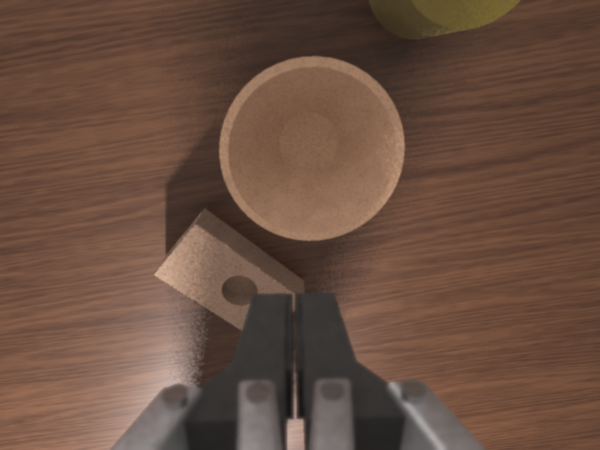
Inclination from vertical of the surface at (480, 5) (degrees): 90 degrees
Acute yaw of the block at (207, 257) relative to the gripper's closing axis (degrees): 41 degrees
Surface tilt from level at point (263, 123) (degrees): 53 degrees
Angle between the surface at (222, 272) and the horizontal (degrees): 0 degrees
